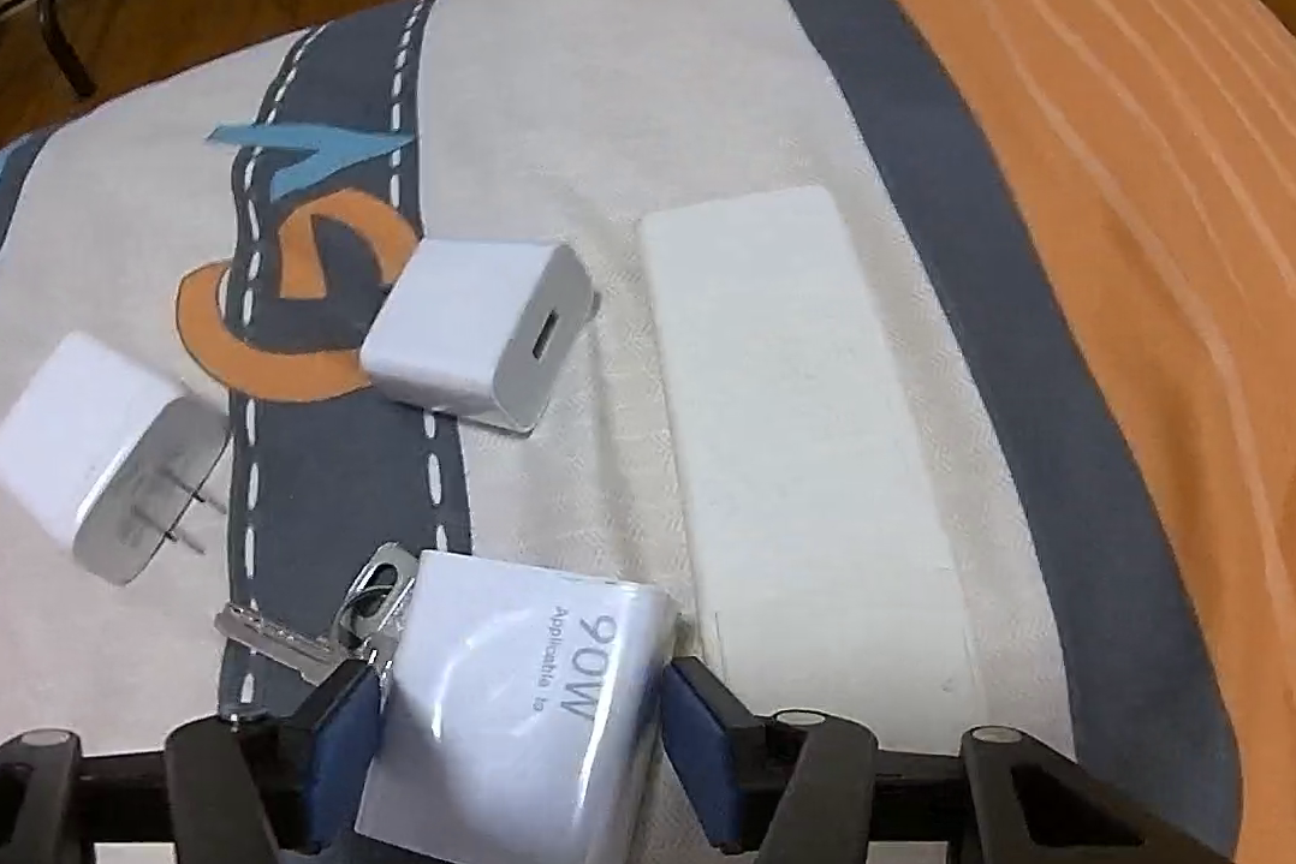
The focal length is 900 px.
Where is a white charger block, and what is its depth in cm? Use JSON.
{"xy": [477, 327], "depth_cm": 18.9}
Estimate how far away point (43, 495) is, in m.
0.198
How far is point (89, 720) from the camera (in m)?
0.195
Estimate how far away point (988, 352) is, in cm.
17.4
